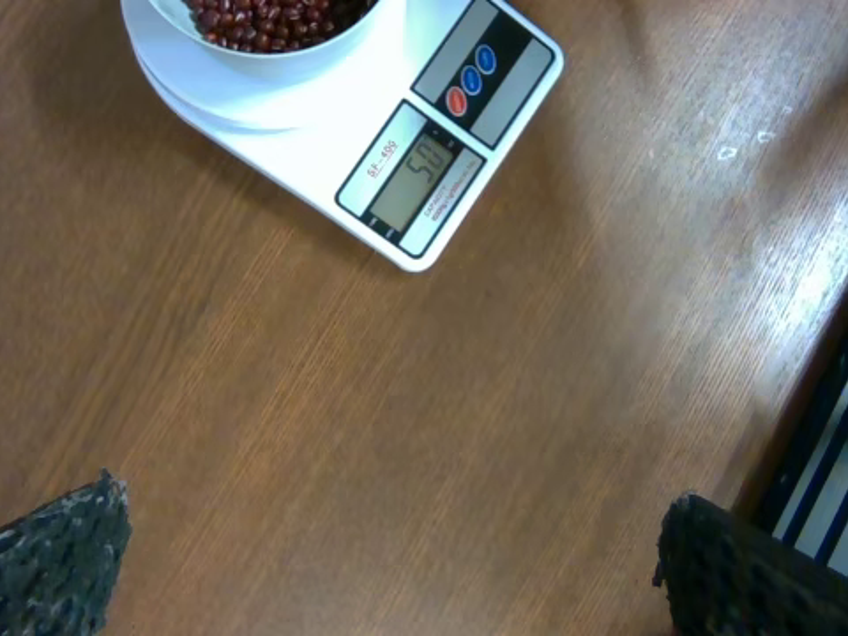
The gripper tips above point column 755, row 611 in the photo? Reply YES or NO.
YES.
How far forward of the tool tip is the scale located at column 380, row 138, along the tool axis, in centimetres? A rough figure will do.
About 24 centimetres.
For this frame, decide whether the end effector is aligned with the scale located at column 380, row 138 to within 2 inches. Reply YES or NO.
YES.
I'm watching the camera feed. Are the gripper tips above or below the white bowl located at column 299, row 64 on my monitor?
Below.
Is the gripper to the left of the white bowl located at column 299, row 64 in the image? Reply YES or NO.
NO.
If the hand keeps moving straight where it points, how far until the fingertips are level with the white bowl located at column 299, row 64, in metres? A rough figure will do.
About 0.20 metres.
